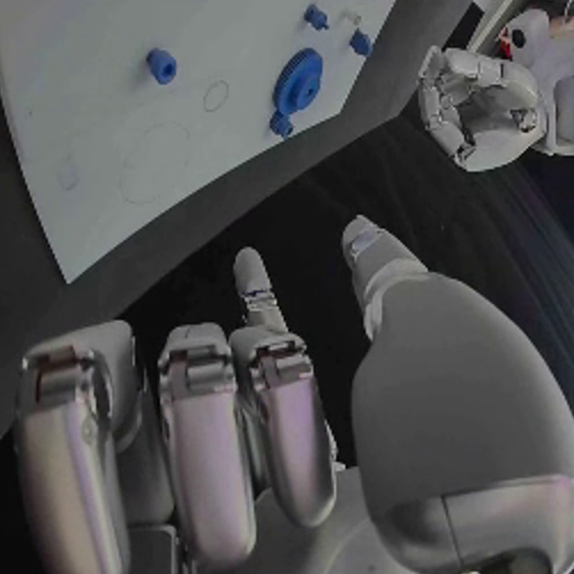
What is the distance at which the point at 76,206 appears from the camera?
0.595 ft

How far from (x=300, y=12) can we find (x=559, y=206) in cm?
290.7

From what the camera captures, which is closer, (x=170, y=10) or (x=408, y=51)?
(x=170, y=10)

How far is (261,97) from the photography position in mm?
266

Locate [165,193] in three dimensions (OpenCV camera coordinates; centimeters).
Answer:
(-10.6, -6.4, 25.4)

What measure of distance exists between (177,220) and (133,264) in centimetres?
5.6

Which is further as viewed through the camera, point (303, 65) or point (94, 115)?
point (303, 65)

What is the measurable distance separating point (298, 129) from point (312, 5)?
0.518 ft

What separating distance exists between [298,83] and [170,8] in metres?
0.166

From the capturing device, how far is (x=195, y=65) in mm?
172

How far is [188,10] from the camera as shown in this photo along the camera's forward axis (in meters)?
0.139

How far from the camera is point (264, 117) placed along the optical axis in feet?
0.968

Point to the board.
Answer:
[104, 1]

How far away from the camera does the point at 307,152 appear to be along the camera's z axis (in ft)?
1.512

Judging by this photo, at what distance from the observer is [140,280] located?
0.316m

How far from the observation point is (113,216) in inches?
8.56

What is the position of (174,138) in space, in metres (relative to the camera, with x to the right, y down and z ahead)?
(-0.087, -0.089, 0.218)

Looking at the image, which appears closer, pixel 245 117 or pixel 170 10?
pixel 170 10
